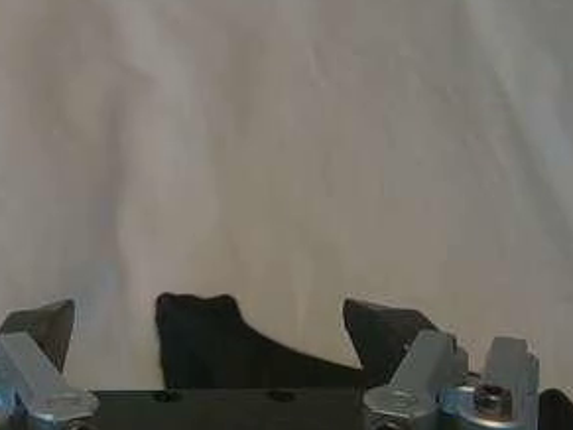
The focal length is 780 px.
additional distance the point at column 540, row 97 beyond the point at column 97, row 24 = 19.1 centimetres
the point at column 465, row 12 depth estimate = 60.9 centimetres
the point at column 534, row 131 depth from viewpoint = 54.0 centimetres
true distance the point at column 465, row 12 to the point at column 534, row 131 = 12.3 centimetres
nearest to cam (the point at column 353, row 204|the point at column 526, row 113) = the point at column 353, row 204
the point at column 440, row 273 z distance from camera = 40.3 centimetres
d(the point at column 540, row 97, the point at column 97, row 24) = 33.3 centimetres
distance from the point at column 526, row 113 to the point at column 353, row 204 = 20.8 centimetres
